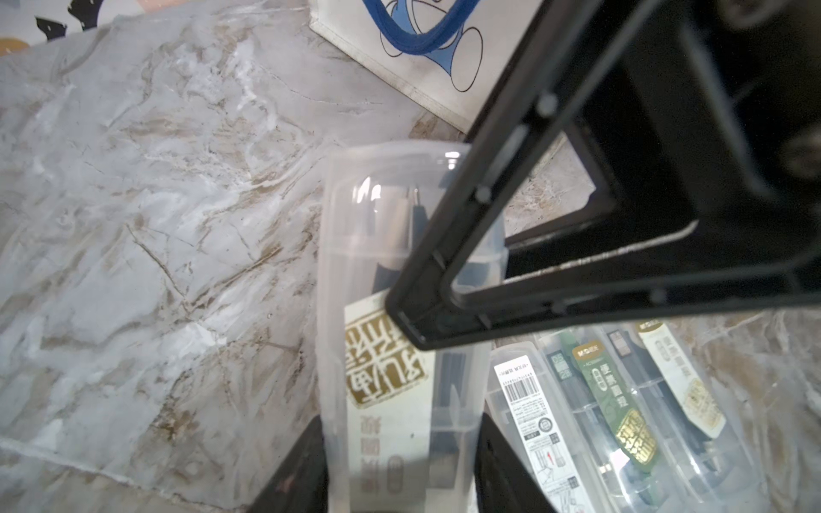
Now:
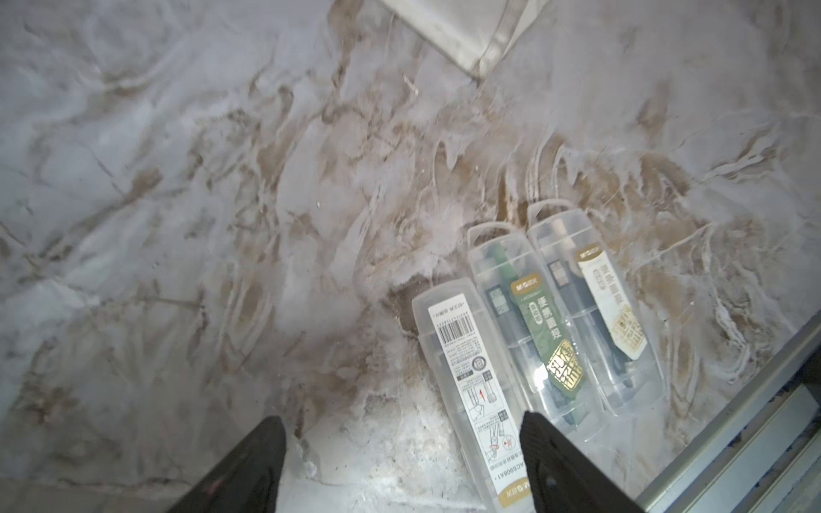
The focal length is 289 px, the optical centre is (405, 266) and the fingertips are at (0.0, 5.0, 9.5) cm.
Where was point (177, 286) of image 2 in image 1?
[284, 333]
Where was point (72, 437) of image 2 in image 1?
[189, 457]
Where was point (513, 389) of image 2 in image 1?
[582, 456]
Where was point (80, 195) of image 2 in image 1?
[225, 260]
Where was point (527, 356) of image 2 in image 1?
[594, 423]
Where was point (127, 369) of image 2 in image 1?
[238, 400]
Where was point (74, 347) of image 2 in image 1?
[203, 378]
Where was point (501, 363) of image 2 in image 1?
[568, 427]
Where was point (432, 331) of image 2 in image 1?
[498, 389]
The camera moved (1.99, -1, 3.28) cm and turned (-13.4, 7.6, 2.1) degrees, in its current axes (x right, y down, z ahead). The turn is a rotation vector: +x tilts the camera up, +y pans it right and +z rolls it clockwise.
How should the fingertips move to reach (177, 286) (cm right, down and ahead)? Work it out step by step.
Match in image 1: (284, 333)
Lens distortion: small
Corrected for the turn = (284, 333) rotated by (13.4, -7.6, -2.1) degrees = (242, 272)
Shift in x = 242 - 177 = 65 px
Pixels from centre = 242 - 405 = -163 px
Depth = (focal length * move right - pixels from centre * move ahead) / shift = (289 * 1.99 - (-163) * 3.28) / 65 = (575.11 - (-534.64)) / 65 = 1109.75 / 65 = 17.1 cm
Right of the camera = (x - centre x) * depth / focal length = (177 - 405) * 17.1 / 289 = -13.5 cm
Down from the camera = (y - centre y) * depth / focal length = (286 - 266) * 17.1 / 289 = 1.2 cm
Offset = (right, down, depth) - fingertips = (-13.5, 1.2, 17.1) - (0.0, 5.0, 9.5) = (-13.5, -3.8, 7.6) cm
Would the fingertips close on that exact spot? no
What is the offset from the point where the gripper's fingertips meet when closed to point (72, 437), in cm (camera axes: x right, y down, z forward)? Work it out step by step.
Match in image 1: (189, 457)
Lens distortion: small
Corrected for the turn = (189, 457) rotated by (13.4, -7.6, -2.1) degrees = (162, 394)
Shift in x = 162 - 72 = 90 px
Pixels from centre = 162 - 405 = -243 px
Depth = (focal length * move right - pixels from centre * move ahead) / shift = (289 * 1.99 - (-243) * 3.28) / 90 = (575.11 - (-797.04)) / 90 = 1372.15 / 90 = 15.2 cm
Right of the camera ~ -17.7 cm
Down from the camera ~ 8.4 cm
Offset = (right, down, depth) - fingertips = (-17.7, 8.4, 15.2) - (0.0, 5.0, 9.5) = (-17.7, 3.4, 5.7) cm
Would the fingertips close on that exact spot? no
